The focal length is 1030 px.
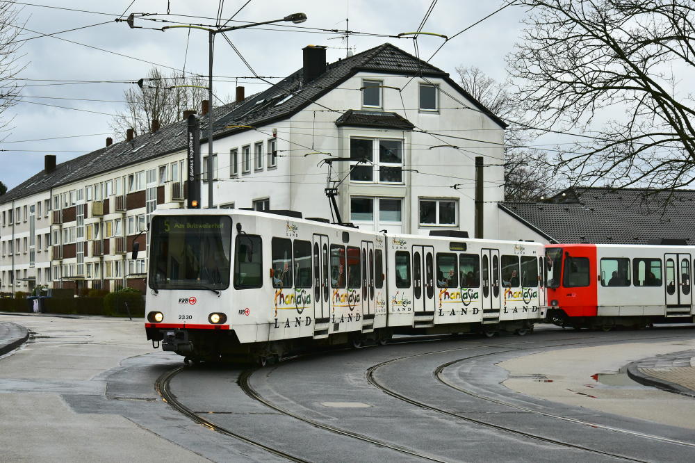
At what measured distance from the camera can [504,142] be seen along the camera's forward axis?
52875 millimetres

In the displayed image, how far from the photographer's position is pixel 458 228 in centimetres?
4994

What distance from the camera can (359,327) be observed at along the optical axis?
2356 cm

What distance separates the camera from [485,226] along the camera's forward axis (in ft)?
169

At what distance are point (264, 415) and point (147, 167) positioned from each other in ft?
182

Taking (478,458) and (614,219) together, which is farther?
(614,219)

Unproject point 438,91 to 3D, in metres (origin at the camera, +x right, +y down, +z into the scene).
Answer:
(4.42, -6.82, 50.22)

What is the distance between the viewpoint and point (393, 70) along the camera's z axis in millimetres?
48688

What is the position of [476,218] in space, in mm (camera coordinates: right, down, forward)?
(4390, -438, 35094)

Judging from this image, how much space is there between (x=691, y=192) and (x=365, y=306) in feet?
142

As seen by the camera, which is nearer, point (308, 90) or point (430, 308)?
point (430, 308)

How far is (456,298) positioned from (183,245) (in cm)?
1225

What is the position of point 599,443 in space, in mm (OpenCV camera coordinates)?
(2536, 2130, 10375)

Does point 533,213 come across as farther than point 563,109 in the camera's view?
Yes

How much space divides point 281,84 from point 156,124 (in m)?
17.3

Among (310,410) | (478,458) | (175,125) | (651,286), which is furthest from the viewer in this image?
(175,125)

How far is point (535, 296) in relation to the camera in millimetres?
32156

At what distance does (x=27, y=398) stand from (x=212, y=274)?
5.32 meters

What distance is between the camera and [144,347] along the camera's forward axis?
24609mm

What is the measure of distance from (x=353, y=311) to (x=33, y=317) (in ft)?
118

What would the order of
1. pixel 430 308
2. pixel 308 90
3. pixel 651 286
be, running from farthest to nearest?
pixel 308 90 > pixel 651 286 > pixel 430 308

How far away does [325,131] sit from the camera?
4753 centimetres

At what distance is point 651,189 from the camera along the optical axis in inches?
736
